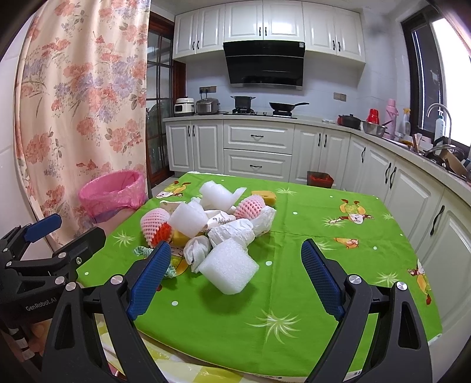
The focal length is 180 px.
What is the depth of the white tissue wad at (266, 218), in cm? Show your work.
Actual size ~ 6.3 cm
Edge pixels: (253, 232), (275, 209)
Size in pixels = sqrt((275 - 253)**2 + (232 - 209)**2) = 32 px
Depth = focal length * actual size / size in pixels = 180 * 6.3 / 32 = 35.4 cm
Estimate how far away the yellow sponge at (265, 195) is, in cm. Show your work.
Actual size ~ 6.1 cm
Edge pixels: (258, 190), (275, 202)
Size in pixels = sqrt((275 - 258)**2 + (202 - 190)**2) = 21 px
Depth = focal length * actual size / size in pixels = 180 * 6.1 / 21 = 52.3 cm
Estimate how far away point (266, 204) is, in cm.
49.6
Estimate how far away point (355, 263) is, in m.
0.304
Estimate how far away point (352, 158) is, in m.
1.435
